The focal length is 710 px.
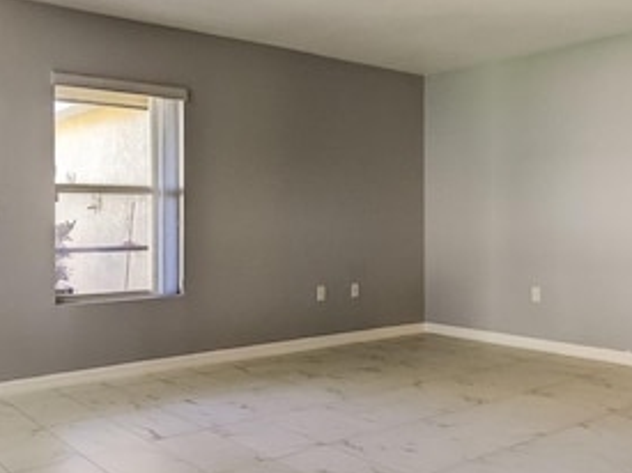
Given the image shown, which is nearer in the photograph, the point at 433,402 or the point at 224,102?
the point at 433,402

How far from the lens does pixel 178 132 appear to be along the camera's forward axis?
5.11 meters

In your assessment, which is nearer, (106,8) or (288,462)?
(288,462)

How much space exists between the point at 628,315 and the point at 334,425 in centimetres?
253

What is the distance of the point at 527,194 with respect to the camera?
5.68 metres

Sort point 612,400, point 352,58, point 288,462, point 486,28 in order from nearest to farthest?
point 288,462
point 612,400
point 486,28
point 352,58

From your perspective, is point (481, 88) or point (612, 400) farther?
point (481, 88)

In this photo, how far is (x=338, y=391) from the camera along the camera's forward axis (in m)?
4.47

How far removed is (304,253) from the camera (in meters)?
5.81

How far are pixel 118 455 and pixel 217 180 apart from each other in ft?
7.83

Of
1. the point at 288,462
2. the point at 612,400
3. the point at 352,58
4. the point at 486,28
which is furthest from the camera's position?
the point at 352,58

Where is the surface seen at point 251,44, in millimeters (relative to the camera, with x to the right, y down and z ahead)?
(-486, -1485, 5435)

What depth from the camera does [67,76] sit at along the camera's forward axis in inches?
180

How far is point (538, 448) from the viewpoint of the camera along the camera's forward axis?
334 centimetres

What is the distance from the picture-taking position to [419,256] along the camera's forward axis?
21.7 ft

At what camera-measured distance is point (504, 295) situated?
19.4 feet

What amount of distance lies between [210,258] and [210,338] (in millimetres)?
582

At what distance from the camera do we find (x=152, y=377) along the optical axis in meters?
4.89

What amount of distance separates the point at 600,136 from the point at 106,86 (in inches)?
139

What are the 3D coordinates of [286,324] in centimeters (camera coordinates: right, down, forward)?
(-22, 68, 574)

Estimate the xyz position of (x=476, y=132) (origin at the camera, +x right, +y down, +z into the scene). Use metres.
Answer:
(1.41, -0.92, 6.08)

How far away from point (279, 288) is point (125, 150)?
1.58 meters

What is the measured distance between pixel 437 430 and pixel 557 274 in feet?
7.63
